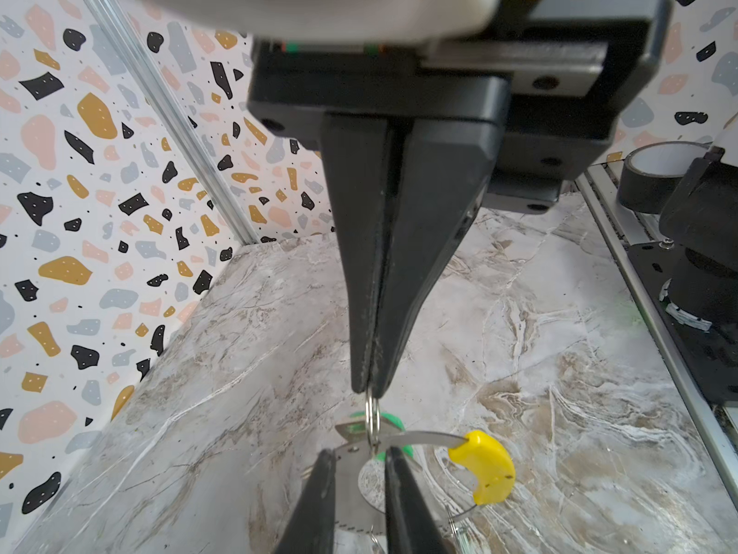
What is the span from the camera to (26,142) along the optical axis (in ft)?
1.427

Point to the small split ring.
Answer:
(371,419)

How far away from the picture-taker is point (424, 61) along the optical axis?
0.079 metres

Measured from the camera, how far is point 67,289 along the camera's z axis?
1.503ft

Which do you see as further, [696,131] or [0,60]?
[696,131]

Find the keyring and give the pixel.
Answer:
(419, 437)

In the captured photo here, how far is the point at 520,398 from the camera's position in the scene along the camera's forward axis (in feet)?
1.041

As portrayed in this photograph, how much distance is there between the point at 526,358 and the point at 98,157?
716mm

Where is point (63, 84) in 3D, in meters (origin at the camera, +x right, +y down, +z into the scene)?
(-0.485, -0.285, 0.484)

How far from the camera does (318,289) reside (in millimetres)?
545

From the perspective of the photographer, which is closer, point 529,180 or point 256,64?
point 256,64

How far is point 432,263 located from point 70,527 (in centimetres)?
55.4

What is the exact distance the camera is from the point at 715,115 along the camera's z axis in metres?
0.490

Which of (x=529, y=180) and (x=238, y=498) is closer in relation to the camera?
(x=529, y=180)

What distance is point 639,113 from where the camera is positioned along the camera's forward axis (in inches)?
19.95

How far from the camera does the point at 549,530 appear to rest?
23.9 centimetres

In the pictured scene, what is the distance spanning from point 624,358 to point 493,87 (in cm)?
35.6

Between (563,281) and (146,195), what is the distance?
72.0cm

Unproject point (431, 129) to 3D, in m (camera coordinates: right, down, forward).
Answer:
(0.014, -0.032, 0.075)
